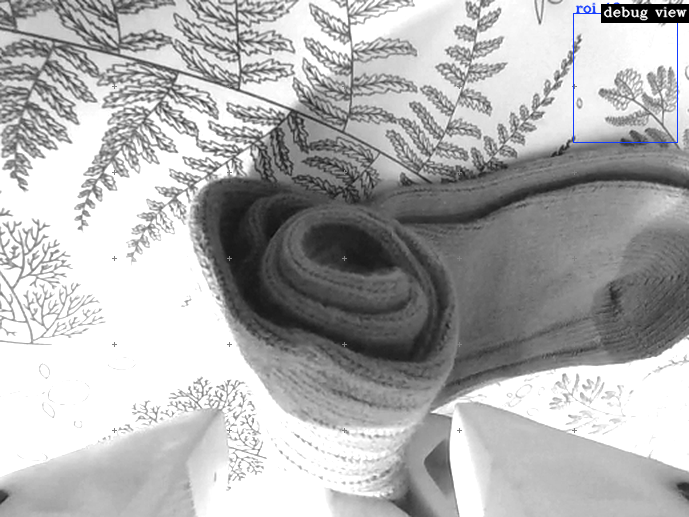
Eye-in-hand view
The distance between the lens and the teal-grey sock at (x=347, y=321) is 0.098 meters.
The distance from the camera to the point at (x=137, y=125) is 0.092 meters.
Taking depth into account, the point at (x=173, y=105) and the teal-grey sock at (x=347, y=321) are 0.051 meters apart.
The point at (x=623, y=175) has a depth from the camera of 0.146 meters.
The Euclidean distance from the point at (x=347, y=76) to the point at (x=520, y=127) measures 0.052 meters.
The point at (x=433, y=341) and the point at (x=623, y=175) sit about 0.083 meters from each other.
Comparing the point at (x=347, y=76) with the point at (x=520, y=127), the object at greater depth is the point at (x=520, y=127).
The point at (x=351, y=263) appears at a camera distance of 0.110 meters.
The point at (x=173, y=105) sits 0.093 meters from the camera.
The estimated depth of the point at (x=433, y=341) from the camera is 0.106 meters.
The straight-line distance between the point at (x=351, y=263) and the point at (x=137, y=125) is 0.049 meters.
